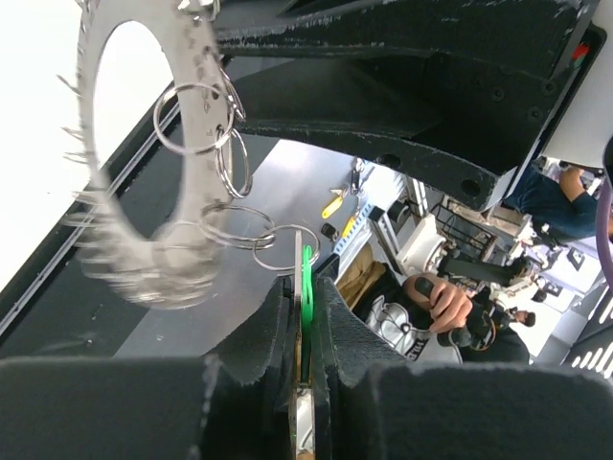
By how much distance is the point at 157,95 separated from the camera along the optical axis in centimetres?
36.0

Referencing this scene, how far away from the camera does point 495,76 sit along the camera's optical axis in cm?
13.1

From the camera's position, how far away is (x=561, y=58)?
0.112 meters

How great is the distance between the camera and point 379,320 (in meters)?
1.021

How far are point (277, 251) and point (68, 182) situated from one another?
0.339 m

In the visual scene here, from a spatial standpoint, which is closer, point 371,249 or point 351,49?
point 351,49

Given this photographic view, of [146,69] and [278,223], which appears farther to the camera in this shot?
[278,223]

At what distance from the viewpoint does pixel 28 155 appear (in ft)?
0.996

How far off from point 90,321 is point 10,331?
0.071m

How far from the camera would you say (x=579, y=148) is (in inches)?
5.62

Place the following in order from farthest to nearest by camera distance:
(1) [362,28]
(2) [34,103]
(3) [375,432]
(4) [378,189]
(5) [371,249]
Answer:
(5) [371,249] → (4) [378,189] → (2) [34,103] → (1) [362,28] → (3) [375,432]

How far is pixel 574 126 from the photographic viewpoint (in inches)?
5.44

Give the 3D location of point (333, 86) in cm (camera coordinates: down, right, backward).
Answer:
(-5.7, 1.1, -16.7)

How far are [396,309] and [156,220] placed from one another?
0.750m

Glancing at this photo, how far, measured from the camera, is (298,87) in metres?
0.168

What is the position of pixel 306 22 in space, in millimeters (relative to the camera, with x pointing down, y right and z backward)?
(-67, 0, -134)

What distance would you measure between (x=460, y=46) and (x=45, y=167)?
1.028 feet
